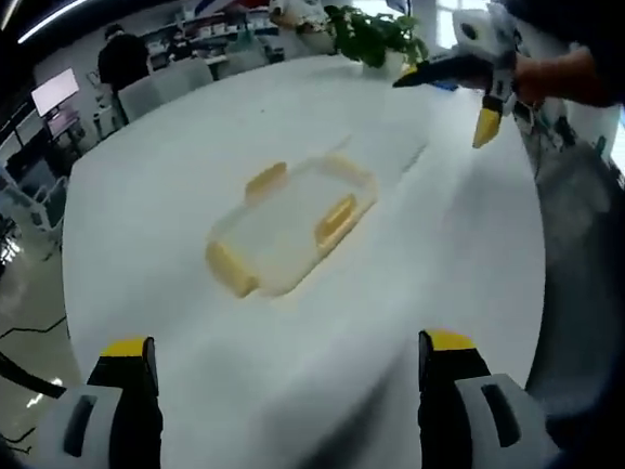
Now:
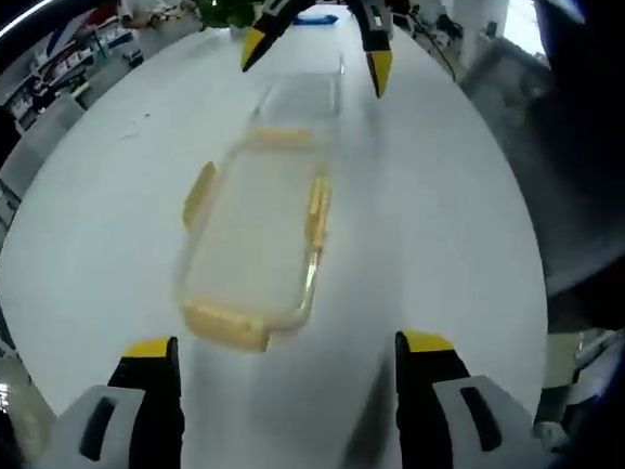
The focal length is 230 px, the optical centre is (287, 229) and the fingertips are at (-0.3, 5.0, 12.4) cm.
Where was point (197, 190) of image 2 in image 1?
[263, 177]
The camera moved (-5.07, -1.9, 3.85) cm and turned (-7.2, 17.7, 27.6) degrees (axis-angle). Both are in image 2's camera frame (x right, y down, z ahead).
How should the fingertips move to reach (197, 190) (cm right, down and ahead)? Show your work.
Same point in image 1: (263, 177)
Lens distortion: too large to triangulate
Estimated depth ≈ 17.3 cm
Right of the camera ≈ -7.2 cm
Down from the camera ≈ -3.2 cm
From the fingertips = (right, down, depth) − fingertips = (-7.2, -3.2, 17.3) − (-0.3, 5.0, 12.4) = (-6.9, -8.2, 4.9) cm
Would closing now pinch that exact spot? no
